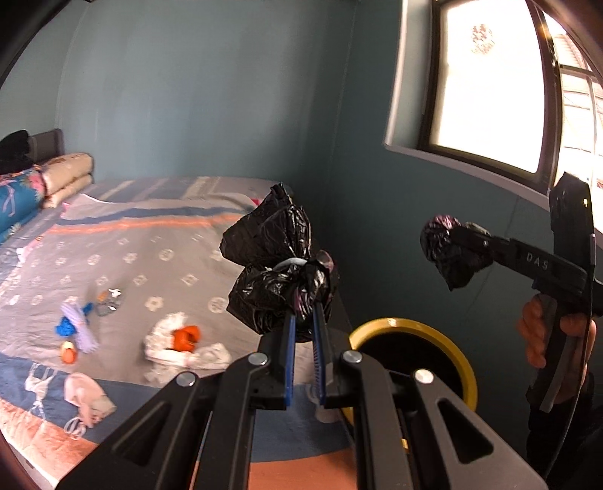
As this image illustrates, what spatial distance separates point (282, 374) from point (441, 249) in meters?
0.191

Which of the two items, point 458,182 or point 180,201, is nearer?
point 458,182

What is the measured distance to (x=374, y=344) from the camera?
405 millimetres

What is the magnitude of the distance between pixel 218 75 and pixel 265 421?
188.6 centimetres

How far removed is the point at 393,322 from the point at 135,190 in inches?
64.01

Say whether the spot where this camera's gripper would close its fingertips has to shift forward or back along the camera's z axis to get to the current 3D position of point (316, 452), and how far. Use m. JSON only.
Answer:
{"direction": "forward", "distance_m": 0.111}

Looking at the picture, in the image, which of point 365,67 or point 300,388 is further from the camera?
point 365,67

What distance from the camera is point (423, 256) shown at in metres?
0.646

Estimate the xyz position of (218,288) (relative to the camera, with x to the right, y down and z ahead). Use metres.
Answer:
(-0.204, 0.080, 0.537)

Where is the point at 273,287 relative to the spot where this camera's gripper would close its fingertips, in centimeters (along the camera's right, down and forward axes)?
(-1.5, -1.8, -1.0)

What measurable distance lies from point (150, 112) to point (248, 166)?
37.73 inches

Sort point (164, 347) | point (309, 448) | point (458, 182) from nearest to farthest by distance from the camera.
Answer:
point (309, 448) → point (164, 347) → point (458, 182)

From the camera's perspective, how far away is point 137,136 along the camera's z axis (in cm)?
131.0

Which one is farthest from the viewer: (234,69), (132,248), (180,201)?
(234,69)

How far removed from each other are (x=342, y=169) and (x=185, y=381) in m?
1.517

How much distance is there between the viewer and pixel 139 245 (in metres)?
0.621

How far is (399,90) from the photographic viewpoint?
2.415 ft

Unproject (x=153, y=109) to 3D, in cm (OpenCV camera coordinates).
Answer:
(-113.2, -112.4, 123.6)

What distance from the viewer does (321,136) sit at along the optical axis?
5.104 ft

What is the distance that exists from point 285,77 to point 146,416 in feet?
5.978

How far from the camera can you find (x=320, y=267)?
0.417 ft

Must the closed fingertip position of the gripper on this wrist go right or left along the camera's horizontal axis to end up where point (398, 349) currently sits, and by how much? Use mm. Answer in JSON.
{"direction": "right", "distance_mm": 201}

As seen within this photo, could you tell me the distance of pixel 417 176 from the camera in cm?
67.1

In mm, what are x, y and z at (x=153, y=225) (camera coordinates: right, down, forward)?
(-547, -113, 727)

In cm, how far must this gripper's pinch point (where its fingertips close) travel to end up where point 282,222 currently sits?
6.2

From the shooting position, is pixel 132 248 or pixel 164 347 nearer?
pixel 164 347

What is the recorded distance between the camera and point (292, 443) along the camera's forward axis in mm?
251
